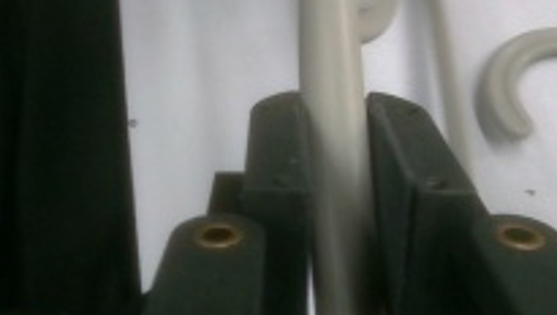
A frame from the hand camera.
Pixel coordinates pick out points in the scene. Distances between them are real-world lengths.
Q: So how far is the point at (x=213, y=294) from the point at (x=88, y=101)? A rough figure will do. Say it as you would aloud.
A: two hundred seventeen millimetres
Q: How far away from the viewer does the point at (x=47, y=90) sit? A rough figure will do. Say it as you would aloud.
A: two hundred sixty-nine millimetres
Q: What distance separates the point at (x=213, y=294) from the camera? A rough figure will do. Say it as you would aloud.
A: sixty-one millimetres
